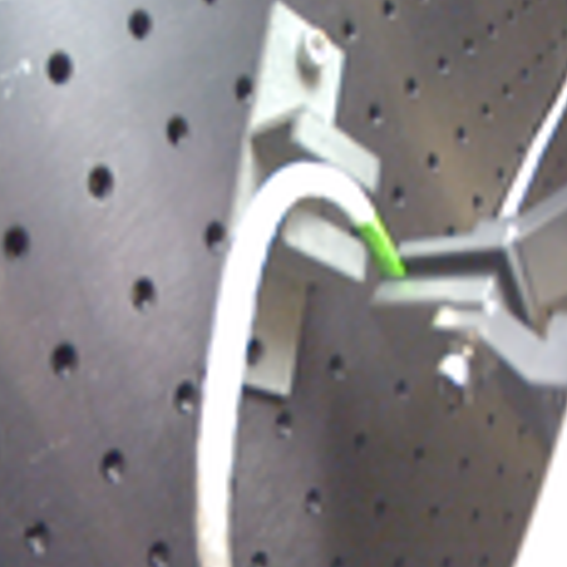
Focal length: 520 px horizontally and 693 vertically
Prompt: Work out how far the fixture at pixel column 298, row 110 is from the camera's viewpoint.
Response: ~5.1 inches

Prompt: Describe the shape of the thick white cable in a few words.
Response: Curved like an upside-down hook

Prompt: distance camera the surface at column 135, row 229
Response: ~5.2 inches

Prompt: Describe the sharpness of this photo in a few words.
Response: Soft and somewhat blurry

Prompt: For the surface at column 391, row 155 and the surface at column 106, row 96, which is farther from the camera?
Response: The surface at column 391, row 155

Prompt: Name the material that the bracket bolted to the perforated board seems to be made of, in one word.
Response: Metal

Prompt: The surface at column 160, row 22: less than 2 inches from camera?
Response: No

